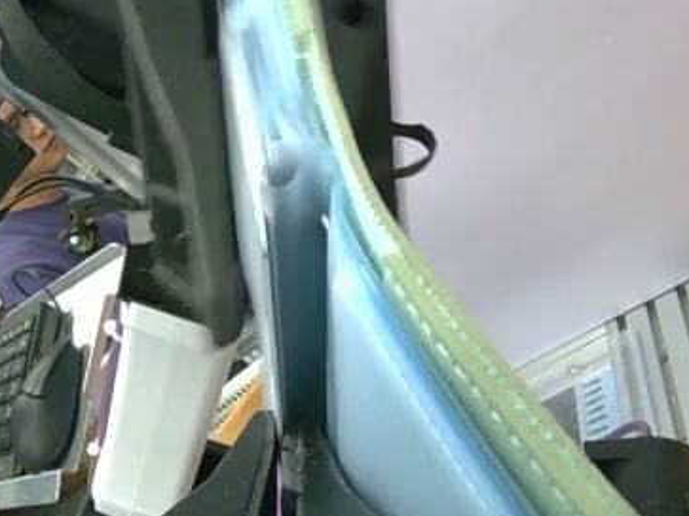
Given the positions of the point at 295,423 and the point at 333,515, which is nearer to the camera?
the point at 333,515

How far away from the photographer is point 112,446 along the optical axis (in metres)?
0.427

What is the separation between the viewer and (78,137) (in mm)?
694

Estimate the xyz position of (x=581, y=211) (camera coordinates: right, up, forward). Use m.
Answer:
(0.201, 0.038, 0.704)

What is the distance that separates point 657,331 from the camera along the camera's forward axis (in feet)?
2.356

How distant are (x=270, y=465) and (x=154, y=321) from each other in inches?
10.37

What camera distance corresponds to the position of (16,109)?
0.689 m

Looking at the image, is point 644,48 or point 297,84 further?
point 644,48

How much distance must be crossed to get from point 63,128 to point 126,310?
1.232 ft

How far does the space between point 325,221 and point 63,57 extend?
0.700 feet

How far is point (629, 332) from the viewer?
740 mm

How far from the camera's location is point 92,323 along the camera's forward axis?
0.612 metres

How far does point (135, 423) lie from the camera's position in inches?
16.31

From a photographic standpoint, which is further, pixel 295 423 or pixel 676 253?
pixel 676 253

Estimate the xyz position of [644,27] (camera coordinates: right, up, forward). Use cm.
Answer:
(21.5, 16.4, 60.6)

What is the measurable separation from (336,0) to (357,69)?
0.018 m

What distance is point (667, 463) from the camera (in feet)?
1.465

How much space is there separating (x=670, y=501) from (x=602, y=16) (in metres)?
0.352

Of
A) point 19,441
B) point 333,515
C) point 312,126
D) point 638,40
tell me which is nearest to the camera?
point 333,515

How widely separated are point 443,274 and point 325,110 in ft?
2.158

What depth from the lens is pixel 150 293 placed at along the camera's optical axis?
13.82 inches

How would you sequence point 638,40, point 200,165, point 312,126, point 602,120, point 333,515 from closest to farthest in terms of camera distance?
1. point 333,515
2. point 312,126
3. point 200,165
4. point 638,40
5. point 602,120

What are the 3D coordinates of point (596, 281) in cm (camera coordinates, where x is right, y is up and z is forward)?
(22.8, -2.3, 74.4)
